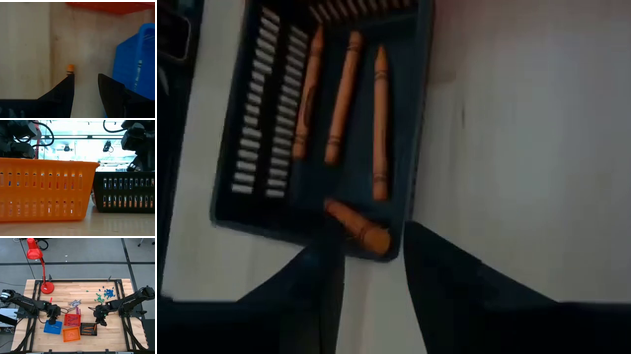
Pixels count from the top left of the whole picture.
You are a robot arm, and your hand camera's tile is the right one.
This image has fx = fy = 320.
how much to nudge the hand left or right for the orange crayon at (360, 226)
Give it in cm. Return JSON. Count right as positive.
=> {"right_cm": -0.5}
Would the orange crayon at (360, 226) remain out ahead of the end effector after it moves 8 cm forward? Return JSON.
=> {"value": false}
